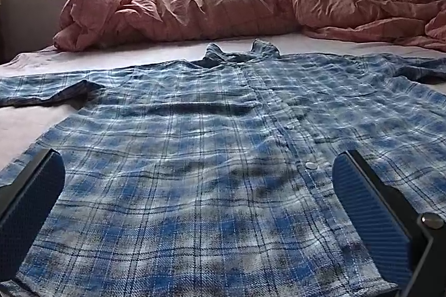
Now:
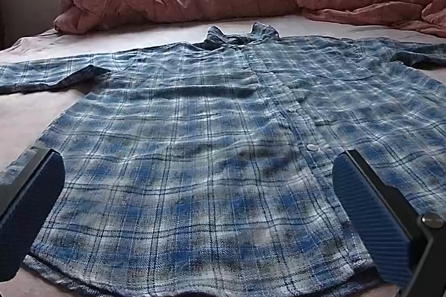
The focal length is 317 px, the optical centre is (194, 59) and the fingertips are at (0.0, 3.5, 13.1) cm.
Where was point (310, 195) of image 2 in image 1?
[307, 217]
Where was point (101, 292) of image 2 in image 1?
out of view
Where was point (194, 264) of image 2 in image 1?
[173, 290]
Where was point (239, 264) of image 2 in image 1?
[225, 292]
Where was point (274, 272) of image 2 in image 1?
out of view
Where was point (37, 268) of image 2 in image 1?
[7, 285]
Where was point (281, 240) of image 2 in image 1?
[273, 266]
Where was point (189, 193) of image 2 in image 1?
[175, 213]
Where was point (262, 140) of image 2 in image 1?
[257, 158]
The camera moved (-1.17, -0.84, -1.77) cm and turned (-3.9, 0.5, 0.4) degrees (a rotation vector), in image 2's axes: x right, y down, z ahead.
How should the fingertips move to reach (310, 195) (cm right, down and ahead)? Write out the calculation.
In image 1: (307, 217)
Lens distortion: too large to triangulate
Depth ≈ 22.7 cm
Right of the camera ≈ 9.4 cm
Down from the camera ≈ 11.0 cm
Offset = (right, down, depth) - fingertips = (9.4, 11.0, 22.7) - (0.0, 3.5, 13.1) = (9.4, 7.5, 9.6) cm
Would the fingertips close on that exact spot? no
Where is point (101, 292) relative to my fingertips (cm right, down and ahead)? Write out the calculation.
In image 1: out of view, so can't triangulate
Depth ≈ 14.6 cm
Right of the camera ≈ -5.6 cm
Down from the camera ≈ 13.9 cm
Offset = (right, down, depth) - fingertips = (-5.6, 13.9, 14.6) - (0.0, 3.5, 13.1) = (-5.6, 10.4, 1.5) cm
Would the fingertips close on that exact spot? no
